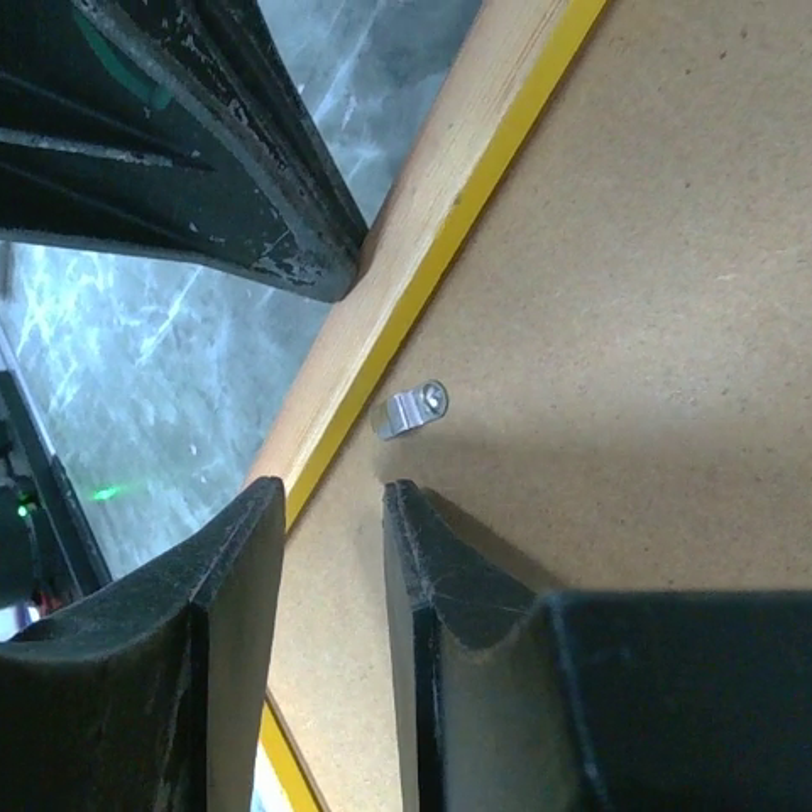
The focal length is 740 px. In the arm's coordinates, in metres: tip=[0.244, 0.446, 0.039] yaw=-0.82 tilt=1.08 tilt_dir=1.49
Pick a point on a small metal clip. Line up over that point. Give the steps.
Small metal clip: pixel (411, 408)
Where the gripper would land: (387, 483)
Gap right in the picture ≈ 0.008 m
Gap up in the picture ≈ 0.017 m
Picture right, in the arm's axes = (cos(yaw), sin(yaw)) = (cos(-0.82), sin(-0.82)) = (0.682, -0.731)
Picture up, in the arm's axes = (-sin(yaw), cos(yaw)) = (0.731, 0.682)
Move = gap right × picture right + gap up × picture up = 0.008 × (0.682, -0.731) + 0.017 × (0.731, 0.682) = (0.018, 0.006) m
Target = tip + move = (0.244, 0.446) + (0.018, 0.006) = (0.262, 0.452) m
Length of the move = √(0.018² + 0.006²) = 0.019 m
Lined up before the move (within 0.02 m)? 0.019 < 0.02, so yes
